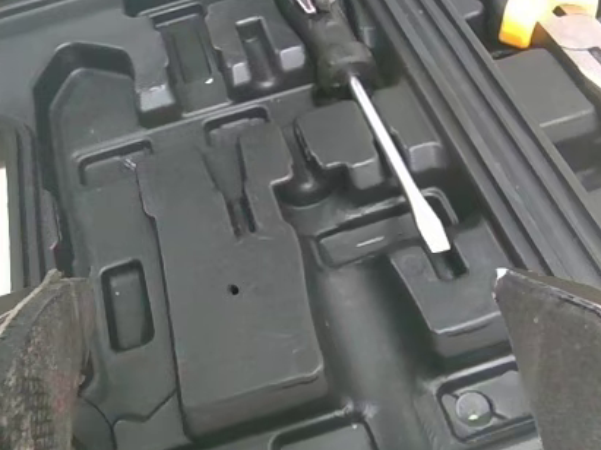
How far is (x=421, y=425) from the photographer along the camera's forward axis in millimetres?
155

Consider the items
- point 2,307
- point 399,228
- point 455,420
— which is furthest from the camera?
point 399,228

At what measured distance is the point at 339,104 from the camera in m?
0.198

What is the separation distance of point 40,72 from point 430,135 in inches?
5.95

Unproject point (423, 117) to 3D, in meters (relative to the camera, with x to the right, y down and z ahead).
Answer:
(0.040, -0.035, 0.191)

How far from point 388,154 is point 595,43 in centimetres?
7.9

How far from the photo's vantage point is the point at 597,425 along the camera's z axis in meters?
0.075

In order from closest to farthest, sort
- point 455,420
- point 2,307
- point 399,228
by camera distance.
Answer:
point 2,307, point 455,420, point 399,228

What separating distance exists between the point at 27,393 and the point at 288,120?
15.8cm

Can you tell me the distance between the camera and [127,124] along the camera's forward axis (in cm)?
21.5

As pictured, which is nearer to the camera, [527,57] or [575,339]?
[575,339]

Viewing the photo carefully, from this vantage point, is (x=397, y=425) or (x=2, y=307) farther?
(x=397, y=425)

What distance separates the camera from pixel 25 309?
2.99 inches

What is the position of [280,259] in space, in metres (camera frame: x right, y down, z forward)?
(-0.006, 0.010, 0.169)

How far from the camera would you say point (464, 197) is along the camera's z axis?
17.8 centimetres

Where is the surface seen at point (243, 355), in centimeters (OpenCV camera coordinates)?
(-1.6, 3.6, 15.5)

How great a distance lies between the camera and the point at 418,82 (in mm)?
195

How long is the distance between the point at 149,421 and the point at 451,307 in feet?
0.288

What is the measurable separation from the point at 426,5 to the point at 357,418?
0.145m

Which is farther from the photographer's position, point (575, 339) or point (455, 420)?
point (455, 420)

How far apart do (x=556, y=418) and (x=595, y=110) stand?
132mm

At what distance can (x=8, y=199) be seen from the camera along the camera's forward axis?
182mm

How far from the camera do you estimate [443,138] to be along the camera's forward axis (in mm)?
185
